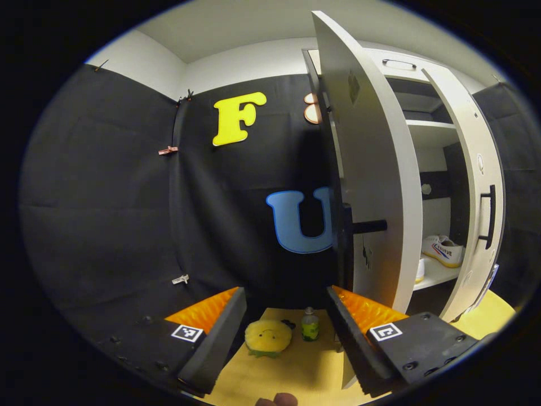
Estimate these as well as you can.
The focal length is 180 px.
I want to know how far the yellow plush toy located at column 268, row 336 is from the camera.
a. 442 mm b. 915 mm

a

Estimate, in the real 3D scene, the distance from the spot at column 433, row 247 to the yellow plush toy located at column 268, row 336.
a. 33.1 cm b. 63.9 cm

b

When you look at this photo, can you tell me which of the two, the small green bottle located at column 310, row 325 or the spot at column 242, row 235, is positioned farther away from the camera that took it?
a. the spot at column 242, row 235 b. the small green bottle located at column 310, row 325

a

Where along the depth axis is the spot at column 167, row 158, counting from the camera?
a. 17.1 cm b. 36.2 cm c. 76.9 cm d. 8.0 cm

c

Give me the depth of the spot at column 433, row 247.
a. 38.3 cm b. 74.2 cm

a

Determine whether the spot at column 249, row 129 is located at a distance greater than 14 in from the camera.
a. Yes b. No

a

